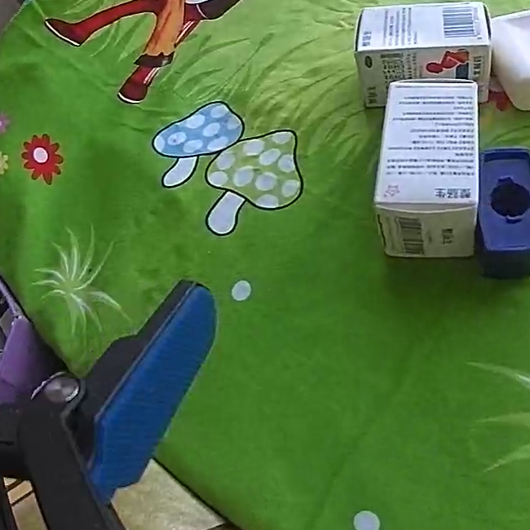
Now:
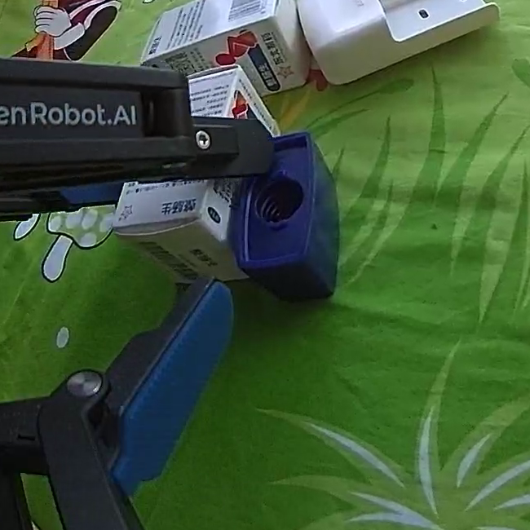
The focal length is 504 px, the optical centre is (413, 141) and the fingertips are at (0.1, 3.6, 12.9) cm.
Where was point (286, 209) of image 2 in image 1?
[517, 207]
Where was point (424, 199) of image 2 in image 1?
out of view
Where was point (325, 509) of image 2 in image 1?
[524, 440]
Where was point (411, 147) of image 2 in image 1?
out of view
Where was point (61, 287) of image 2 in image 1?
[234, 241]
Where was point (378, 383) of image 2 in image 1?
out of view
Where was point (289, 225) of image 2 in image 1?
[522, 220]
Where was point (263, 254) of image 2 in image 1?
[500, 240]
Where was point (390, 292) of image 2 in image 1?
out of view
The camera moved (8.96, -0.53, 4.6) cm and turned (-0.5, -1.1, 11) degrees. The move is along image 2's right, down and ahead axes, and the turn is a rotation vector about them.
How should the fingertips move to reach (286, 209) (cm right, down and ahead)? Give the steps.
Match in image 1: (517, 207)
Lens distortion: small
Without the rotation = (517, 207) rotated by (0.5, 1.1, -11) degrees = (537, 181)
Shift in x = 537 - 286 = 251 px
Pixels from centre = 537 - 413 = 124 px
Depth = (focal length * move right - pixels from centre * move ahead) / shift = (504 * 8.96 - 124 * 4.6) / 251 = (4515.84 - 570.4) / 251 = 3945.44 / 251 = 15.7 cm
Right of the camera ≈ -4.1 cm
Down from the camera ≈ 2.2 cm
From the fingertips = (right, down, depth) - fingertips = (-4.1, 2.2, 15.7) - (0.1, 3.6, 12.9) = (-4.2, -1.4, 2.8) cm
Between the fingers? no
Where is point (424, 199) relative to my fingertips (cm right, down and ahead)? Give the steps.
Match in image 1: out of view, so can't triangulate
Estimated depth ≈ 17.2 cm
Right of the camera = (x - centre x) * depth / focal length = (424 - 413) * 17.2 / 504 = 0.4 cm
Down from the camera = (y - centre y) * depth / focal length = (199 - 141) * 17.2 / 504 = 2.0 cm
From the fingertips = (right, down, depth) - fingertips = (0.4, 2.0, 17.2) - (0.1, 3.6, 12.9) = (0.3, -1.6, 4.3) cm
Between the fingers? no
